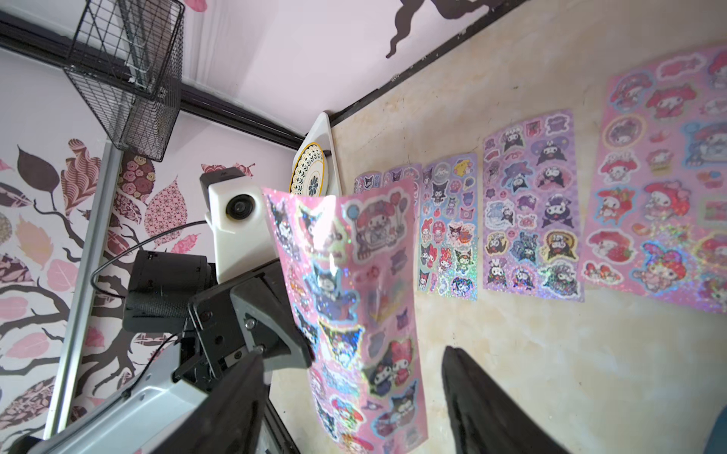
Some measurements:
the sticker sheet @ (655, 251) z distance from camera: 186 millimeters
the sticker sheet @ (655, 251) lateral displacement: Right: 219 millimeters
